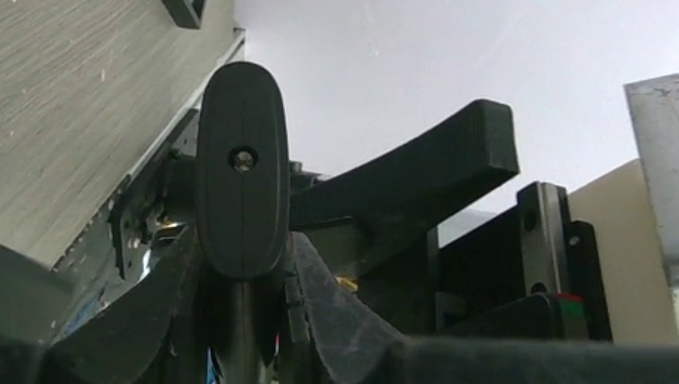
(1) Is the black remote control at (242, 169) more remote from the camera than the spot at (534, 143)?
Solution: nope
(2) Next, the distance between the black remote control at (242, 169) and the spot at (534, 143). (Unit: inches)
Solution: 31.3 in
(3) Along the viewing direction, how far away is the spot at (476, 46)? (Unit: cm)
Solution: 78.5 cm
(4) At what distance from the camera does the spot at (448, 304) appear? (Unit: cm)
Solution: 20.2 cm
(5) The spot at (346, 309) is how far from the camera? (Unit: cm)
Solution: 9.3 cm
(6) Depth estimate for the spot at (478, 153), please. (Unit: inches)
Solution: 7.3 in
